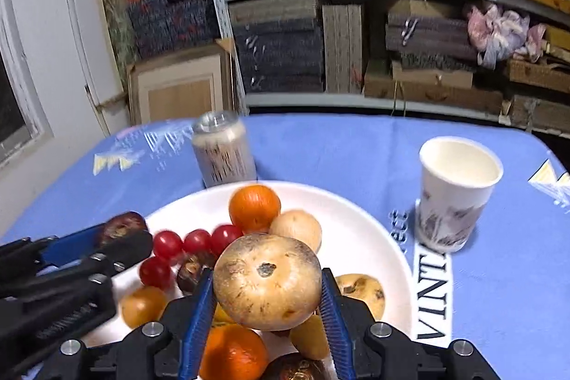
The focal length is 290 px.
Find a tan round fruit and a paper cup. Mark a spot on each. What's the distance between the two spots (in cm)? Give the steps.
Tan round fruit: at (265, 277), depth ≈ 10.4 cm
Paper cup: at (461, 172), depth ≈ 21.2 cm
Difference in the image plane ≈ 18.1 cm
Depth difference = 21.2 − 10.4 = 10.8 cm
Total distance = √(difference in the image plane² + depth difference²) = √(18.1² + 10.8²) = 21.1 cm
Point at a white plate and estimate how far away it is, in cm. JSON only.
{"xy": [355, 243], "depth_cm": 22.7}
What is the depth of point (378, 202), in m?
0.29
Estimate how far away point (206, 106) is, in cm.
123.9
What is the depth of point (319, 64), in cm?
110.9
